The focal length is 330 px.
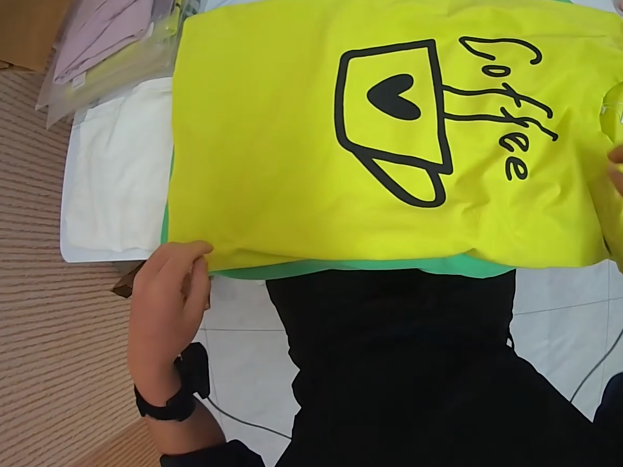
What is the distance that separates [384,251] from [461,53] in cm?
26.0

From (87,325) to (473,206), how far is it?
3.458ft

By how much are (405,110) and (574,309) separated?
1.123 m

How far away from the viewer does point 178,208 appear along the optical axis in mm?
358

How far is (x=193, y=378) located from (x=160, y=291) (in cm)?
12.7

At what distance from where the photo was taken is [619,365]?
251 mm

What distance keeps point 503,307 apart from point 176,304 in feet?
1.572

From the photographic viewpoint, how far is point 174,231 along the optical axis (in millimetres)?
359

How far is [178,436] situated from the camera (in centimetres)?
27.8

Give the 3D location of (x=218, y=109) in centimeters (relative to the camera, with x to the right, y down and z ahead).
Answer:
(-11.0, -14.0, 34.6)

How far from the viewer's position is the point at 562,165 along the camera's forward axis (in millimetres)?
279

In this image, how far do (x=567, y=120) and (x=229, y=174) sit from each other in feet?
1.312

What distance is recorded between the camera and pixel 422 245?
0.295 m

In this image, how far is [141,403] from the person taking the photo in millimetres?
258

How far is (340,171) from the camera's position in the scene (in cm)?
33.4

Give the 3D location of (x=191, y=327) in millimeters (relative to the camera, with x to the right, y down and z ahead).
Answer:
(-112, 83, 275)

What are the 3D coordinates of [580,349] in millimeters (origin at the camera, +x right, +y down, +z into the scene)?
(1029, 456, 897)

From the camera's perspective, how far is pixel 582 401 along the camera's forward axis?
0.992 feet
